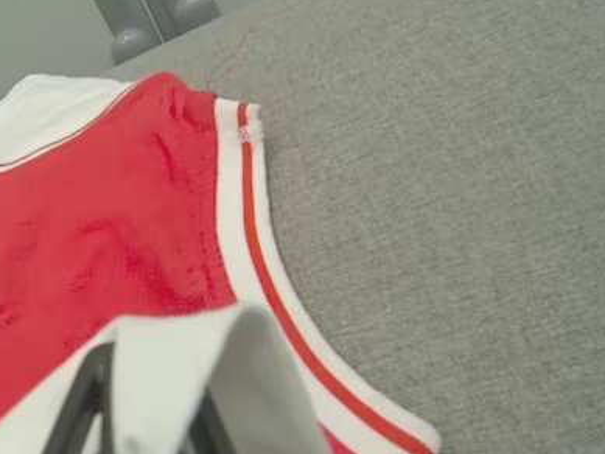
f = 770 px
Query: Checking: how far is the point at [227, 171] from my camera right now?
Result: 25.7 centimeters
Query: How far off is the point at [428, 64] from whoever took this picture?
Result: 28.0 centimeters
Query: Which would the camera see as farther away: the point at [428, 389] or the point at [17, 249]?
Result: the point at [17, 249]
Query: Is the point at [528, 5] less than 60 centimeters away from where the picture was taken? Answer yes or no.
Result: yes
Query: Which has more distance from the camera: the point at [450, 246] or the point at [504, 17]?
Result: the point at [504, 17]
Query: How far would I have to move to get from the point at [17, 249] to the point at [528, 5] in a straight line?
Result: 19.2 centimeters
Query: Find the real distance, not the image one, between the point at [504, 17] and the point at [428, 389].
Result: 15.0 centimeters
